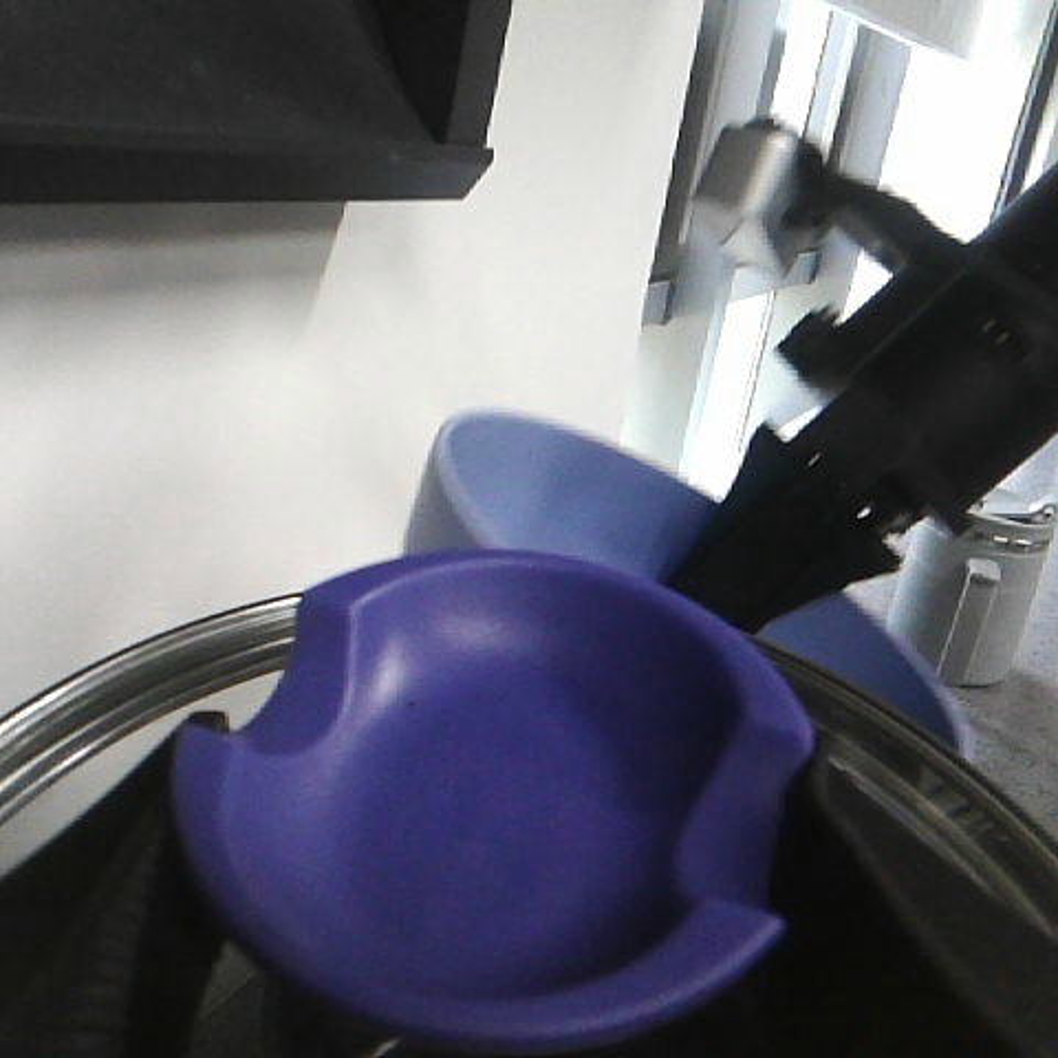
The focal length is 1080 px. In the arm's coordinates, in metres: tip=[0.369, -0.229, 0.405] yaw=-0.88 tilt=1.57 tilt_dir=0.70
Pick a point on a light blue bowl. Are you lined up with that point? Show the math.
Light blue bowl: pixel (510, 479)
Spot straight below the gripper: (491, 793)
Error right in the image ~ 0.011 m
Error up in the image ~ 0.200 m
Image right, in the arm's axes = (cos(yaw), sin(yaw)) = (cos(-0.88), sin(-0.88)) = (0.637, -0.771)
Image up, in the arm's axes = (-sin(yaw), cos(yaw)) = (0.771, 0.637)
Move = error right * image right + error up * image up = 0.011 * (0.637, -0.771) + 0.200 * (0.771, 0.637) = (0.161, 0.119) m
New position = tip + move = (0.369, -0.229) + (0.161, 0.119) = (0.530, -0.110) m
Length of the move = sqrt(0.161**2 + 0.119**2) = 0.200 m
Lined up (within 0.02 m)? 0.200 >= 0.02, so no
